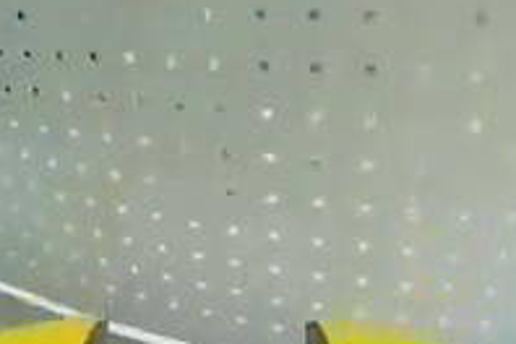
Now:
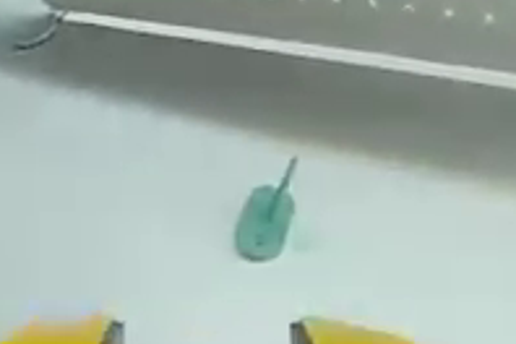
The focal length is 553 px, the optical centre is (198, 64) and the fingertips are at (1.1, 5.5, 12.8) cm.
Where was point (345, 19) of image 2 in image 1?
[209, 306]
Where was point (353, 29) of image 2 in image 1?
[215, 322]
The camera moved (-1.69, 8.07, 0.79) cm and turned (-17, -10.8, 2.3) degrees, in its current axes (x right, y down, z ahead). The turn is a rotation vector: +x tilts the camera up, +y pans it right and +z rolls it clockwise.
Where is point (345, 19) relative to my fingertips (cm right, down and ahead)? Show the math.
Same point in image 1: (209, 306)
Lens distortion: too large to triangulate
Estimated depth ≈ 36.2 cm
Right of the camera ≈ 9.9 cm
Down from the camera ≈ -3.0 cm
Offset = (right, down, depth) − fingertips = (9.9, -3.0, 36.2) − (1.1, 5.5, 12.8) = (8.8, -8.5, 23.4) cm
If I closed now, would that point be between the fingertips? no
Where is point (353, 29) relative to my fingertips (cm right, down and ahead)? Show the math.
Same point in image 1: (215, 322)
Lens distortion: too large to triangulate
Estimated depth ≈ 36.3 cm
Right of the camera ≈ 10.4 cm
Down from the camera ≈ -2.3 cm
Offset = (right, down, depth) − fingertips = (10.4, -2.3, 36.3) − (1.1, 5.5, 12.8) = (9.3, -7.8, 23.5) cm
If I closed now, would that point be between the fingertips? no
